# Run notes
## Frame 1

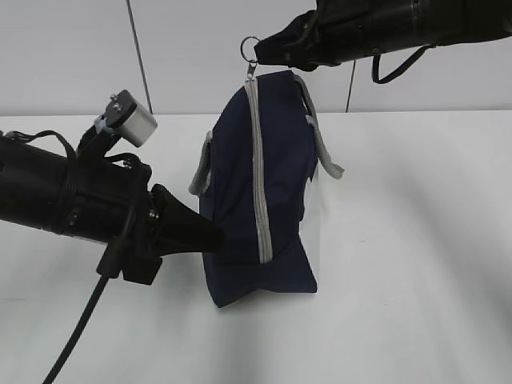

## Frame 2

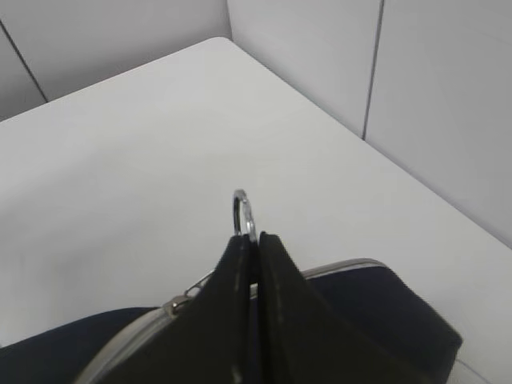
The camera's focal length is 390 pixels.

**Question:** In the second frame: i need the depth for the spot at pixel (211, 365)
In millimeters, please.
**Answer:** 59 millimeters

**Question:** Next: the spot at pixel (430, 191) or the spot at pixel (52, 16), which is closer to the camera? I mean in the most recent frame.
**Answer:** the spot at pixel (430, 191)

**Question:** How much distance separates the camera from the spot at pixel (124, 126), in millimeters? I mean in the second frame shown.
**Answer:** 640 millimeters

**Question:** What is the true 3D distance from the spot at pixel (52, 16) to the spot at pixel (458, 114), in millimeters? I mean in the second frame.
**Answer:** 649 millimeters

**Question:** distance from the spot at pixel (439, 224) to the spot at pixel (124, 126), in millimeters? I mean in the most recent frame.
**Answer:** 484 millimeters

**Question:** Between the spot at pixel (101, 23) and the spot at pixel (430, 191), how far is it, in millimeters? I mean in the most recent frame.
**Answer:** 624 millimeters

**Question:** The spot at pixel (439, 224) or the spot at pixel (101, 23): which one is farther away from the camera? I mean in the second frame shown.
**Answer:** the spot at pixel (101, 23)

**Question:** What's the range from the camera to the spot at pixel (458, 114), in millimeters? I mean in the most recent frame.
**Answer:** 397 millimeters

